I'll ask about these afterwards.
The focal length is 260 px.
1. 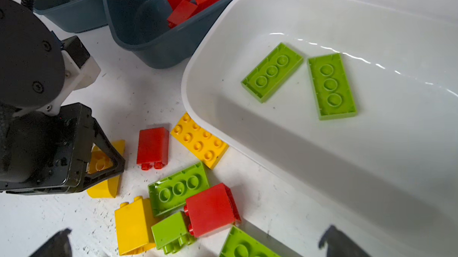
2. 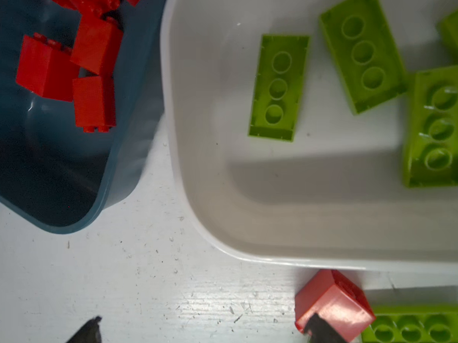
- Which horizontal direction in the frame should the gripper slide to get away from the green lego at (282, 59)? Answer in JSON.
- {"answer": "left"}
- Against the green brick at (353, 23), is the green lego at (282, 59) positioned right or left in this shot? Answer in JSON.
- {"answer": "left"}
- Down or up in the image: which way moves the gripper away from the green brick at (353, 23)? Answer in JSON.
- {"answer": "down"}
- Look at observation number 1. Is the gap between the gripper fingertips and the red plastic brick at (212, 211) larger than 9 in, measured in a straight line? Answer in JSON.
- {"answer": false}
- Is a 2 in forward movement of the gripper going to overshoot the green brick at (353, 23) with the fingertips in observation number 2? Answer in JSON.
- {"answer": false}
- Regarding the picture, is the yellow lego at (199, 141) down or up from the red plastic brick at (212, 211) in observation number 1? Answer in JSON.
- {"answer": "up"}
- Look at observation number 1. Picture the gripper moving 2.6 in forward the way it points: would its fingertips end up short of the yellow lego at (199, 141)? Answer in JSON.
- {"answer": true}
